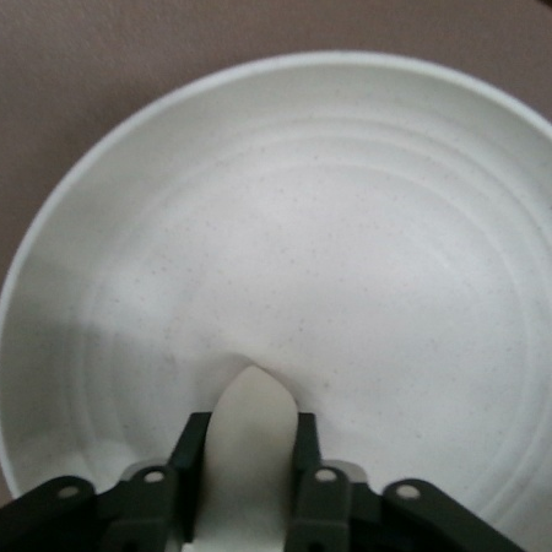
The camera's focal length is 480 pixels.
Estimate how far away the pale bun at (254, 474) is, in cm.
13.2
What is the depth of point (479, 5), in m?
0.140
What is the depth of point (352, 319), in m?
0.154
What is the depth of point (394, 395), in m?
0.160
